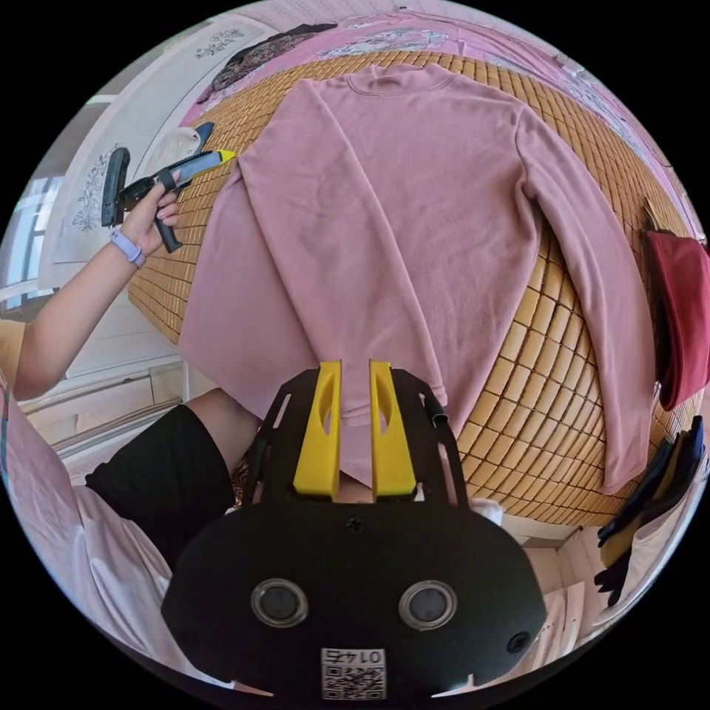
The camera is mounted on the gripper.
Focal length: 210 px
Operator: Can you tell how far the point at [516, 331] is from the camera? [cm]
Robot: 18.4 centimeters
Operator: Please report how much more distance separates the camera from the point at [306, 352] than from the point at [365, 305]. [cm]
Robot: 3.6 centimeters
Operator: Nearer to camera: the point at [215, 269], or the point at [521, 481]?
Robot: the point at [521, 481]
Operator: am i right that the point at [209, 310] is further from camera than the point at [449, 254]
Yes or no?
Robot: yes
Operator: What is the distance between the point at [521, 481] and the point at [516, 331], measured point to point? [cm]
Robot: 20.6 centimeters
